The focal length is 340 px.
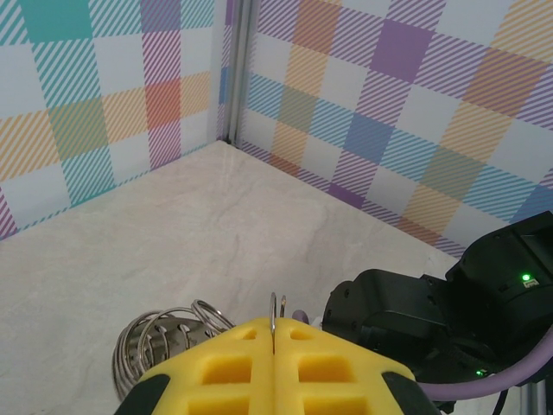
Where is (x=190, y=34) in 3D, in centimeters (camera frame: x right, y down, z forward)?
(-15.6, -33.5, 64.6)

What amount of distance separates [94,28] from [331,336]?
0.576 m

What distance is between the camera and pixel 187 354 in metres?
0.071

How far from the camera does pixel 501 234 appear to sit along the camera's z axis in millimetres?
232

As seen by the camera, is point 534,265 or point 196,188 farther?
point 196,188

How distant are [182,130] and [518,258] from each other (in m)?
0.675

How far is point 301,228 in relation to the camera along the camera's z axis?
0.632 m

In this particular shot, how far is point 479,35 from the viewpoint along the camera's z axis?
53.6 cm

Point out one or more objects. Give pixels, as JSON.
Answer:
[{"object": "looped coils", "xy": [168, 341]}]

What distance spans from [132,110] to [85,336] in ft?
1.292

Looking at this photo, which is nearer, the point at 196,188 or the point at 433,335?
the point at 433,335

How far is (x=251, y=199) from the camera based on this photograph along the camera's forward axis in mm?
678

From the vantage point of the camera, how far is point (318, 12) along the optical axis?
656 millimetres

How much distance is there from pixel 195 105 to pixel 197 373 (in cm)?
74.8

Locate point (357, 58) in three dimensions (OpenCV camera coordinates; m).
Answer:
(0.166, -0.291, 0.655)

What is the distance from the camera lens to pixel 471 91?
1.887 ft

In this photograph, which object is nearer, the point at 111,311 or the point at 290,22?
the point at 111,311

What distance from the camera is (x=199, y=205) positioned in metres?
0.635
